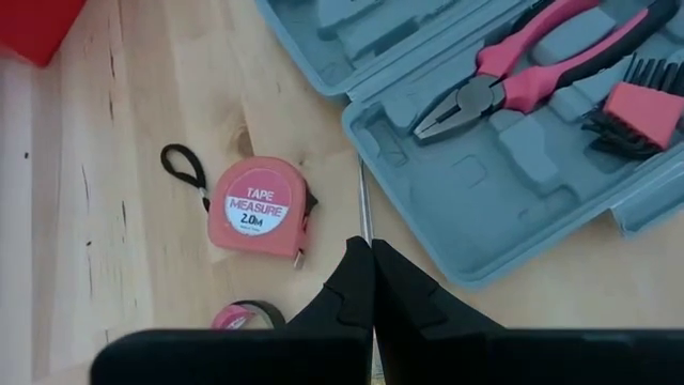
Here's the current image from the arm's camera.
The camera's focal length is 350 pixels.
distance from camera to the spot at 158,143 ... 0.252 metres
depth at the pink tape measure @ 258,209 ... 0.200 metres
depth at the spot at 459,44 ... 0.208 metres
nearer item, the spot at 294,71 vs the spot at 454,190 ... The spot at 454,190
